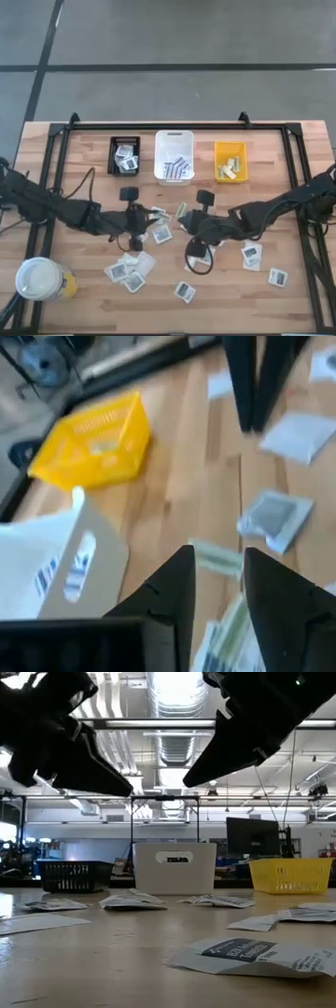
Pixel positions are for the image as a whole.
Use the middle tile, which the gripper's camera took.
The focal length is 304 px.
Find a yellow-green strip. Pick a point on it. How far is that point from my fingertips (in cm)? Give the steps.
Where the fingertips would meet: at (221, 559), depth ≈ 11.0 cm
Yellow-green strip: at (218, 558), depth ≈ 25.8 cm
Forward = object depth - fingertip depth = 25.8 - 11.0 = 14.8 cm
Right of the fingertips ≈ 1.1 cm
Down from the fingertips ≈ 2.5 cm
Distance = √(forward² + right² + down²) = √(14.8² + 1.1² + 2.5²) = 15.0 cm
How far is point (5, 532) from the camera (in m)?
0.340
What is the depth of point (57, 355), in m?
3.448
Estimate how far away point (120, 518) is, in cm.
34.8
